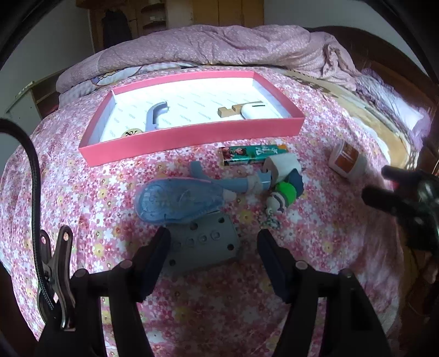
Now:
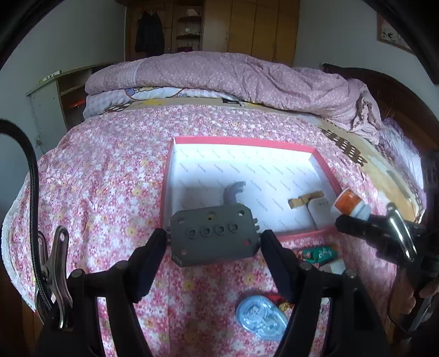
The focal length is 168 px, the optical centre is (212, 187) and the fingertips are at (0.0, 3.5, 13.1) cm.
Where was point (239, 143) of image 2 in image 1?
[171, 81]
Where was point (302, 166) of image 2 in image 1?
[243, 89]
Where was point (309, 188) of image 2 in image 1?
[247, 102]
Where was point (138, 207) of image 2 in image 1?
[79, 144]
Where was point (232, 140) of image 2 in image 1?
[163, 79]
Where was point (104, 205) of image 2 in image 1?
[57, 154]
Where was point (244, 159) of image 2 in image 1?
[176, 93]
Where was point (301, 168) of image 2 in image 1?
[241, 91]
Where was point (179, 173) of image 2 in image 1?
[115, 114]
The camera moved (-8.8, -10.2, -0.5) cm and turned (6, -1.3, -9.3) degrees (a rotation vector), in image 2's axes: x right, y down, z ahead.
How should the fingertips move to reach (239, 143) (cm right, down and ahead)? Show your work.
Same point in image 1: (171, 81)
Lens distortion: too large to triangulate
Depth ≈ 28.3 cm
Right of the camera ≈ 4.7 cm
Down from the camera ≈ -7.6 cm
Offset = (right, down, depth) - fingertips = (4.7, -7.6, 28.3) - (0.0, 3.5, 13.1) = (4.7, -11.1, 15.2) cm
Between the fingers? no
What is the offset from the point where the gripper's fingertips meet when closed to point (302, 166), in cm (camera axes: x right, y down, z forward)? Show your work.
Same point in image 1: (243, 89)
Lens distortion: too large to triangulate
Depth ≈ 29.8 cm
Right of the camera ≈ 18.0 cm
Down from the camera ≈ -4.2 cm
Offset = (right, down, depth) - fingertips = (18.0, -4.2, 29.8) - (0.0, 3.5, 13.1) = (18.0, -7.7, 16.7) cm
Between the fingers? no
